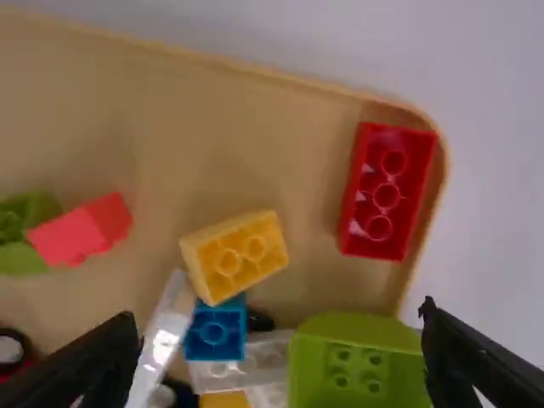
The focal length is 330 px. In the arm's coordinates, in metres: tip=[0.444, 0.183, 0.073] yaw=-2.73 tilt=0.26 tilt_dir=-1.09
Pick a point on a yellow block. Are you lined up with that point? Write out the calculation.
Yellow block: at (234, 254)
Where the gripper would land: (283, 240)
Gap right in the picture ≈ -0.024 m
Gap up in the picture ≈ -0.003 m
Picture right, in the arm's axes = (cos(yaw), sin(yaw)) = (cos(-2.73), sin(-2.73)) = (-0.916, -0.400)
Picture up, in the arm's axes = (-sin(yaw), cos(yaw)) = (0.400, -0.916)
Move = gap right * picture right + gap up * picture up = -0.024 * (-0.916, -0.400) + (-0.003) * (0.400, -0.916) = (0.021, 0.012) m
Target = tip + move = (0.444, 0.183) + (0.021, 0.012) = (0.465, 0.195) m
Distance to move = sqrt(0.021^2 + 0.012^2) = 0.024 m
Lined up (within 0.02 m)? 0.024 >= 0.02, so no
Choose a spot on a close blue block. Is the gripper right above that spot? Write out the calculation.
Close blue block: at (216, 331)
Where the gripper would land: (283, 240)
Gap right in the picture ≈ -0.035 m
Gap up in the picture ≈ -0.045 m
Picture right, in the arm's axes = (cos(yaw), sin(yaw)) = (cos(-2.73), sin(-2.73)) = (-0.916, -0.400)
Picture up, in the arm's axes = (-sin(yaw), cos(yaw)) = (0.400, -0.916)
Move = gap right * picture right + gap up * picture up = -0.035 * (-0.916, -0.400) + (-0.045) * (0.400, -0.916) = (0.014, 0.055) m
Target = tip + move = (0.444, 0.183) + (0.014, 0.055) = (0.458, 0.238) m
Distance to move = sqrt(0.014^2 + 0.055^2) = 0.057 m
Lined up (within 0.02 m)? 0.057 >= 0.02, so no
